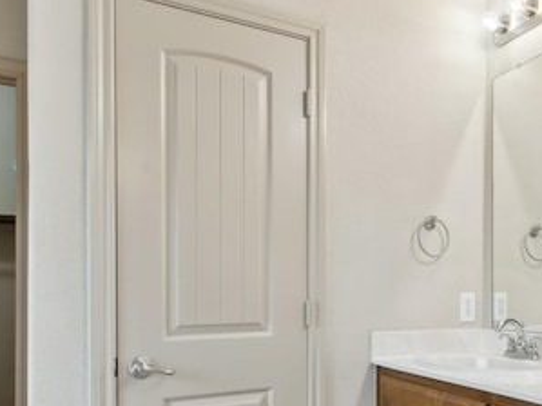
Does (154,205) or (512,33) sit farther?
(512,33)

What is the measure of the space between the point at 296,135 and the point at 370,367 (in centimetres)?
90

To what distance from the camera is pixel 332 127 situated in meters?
1.97

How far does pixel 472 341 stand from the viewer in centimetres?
202

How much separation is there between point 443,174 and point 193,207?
101 cm

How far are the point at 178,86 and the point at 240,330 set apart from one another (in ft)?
2.67

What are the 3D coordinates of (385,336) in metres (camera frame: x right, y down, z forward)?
(0.44, 0.51, 1.93)

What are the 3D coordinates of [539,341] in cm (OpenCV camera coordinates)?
(102, 52, 180)

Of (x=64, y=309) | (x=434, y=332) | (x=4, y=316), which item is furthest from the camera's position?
(x=4, y=316)

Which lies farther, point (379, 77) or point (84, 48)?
point (379, 77)

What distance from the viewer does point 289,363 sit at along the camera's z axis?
1807 mm

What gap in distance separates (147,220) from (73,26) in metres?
0.59

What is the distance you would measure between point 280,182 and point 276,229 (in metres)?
0.17

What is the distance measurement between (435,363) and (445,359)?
0.11 m

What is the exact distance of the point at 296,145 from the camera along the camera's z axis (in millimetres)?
1913

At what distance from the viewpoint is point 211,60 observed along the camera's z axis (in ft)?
6.14

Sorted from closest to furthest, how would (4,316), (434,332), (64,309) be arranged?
(64,309) → (434,332) → (4,316)

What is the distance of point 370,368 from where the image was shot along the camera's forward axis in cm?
191

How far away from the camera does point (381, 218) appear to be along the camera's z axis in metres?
1.99

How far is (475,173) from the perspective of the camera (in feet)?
7.06

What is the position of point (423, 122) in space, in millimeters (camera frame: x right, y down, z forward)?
(624, -325, 2104)

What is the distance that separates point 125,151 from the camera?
1741mm

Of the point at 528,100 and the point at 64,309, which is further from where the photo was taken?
the point at 528,100
